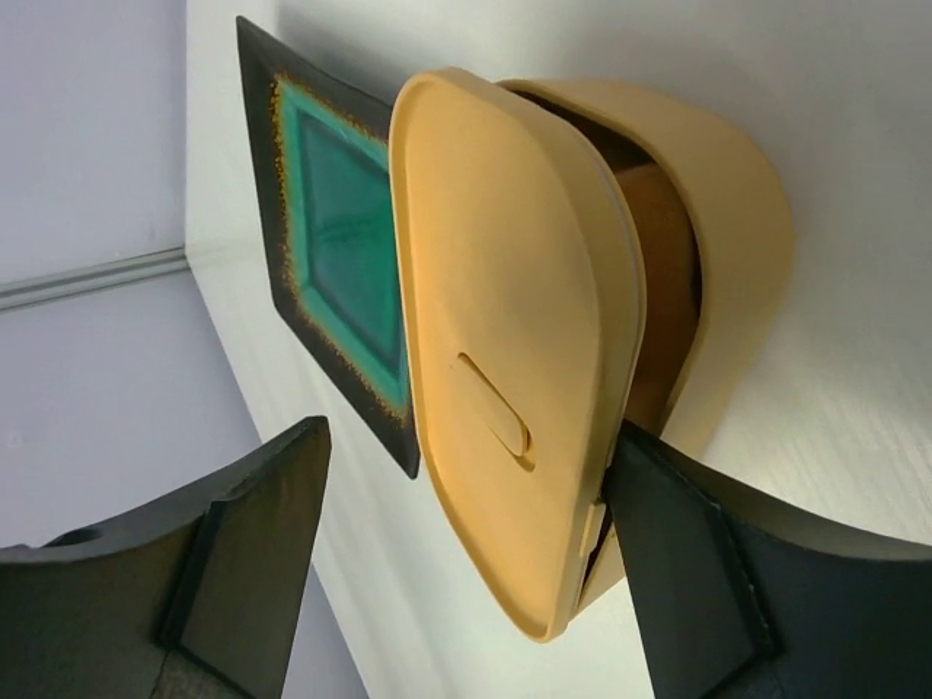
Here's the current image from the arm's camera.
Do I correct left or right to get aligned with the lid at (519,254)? Right
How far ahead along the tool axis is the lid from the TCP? Roughly 20 mm
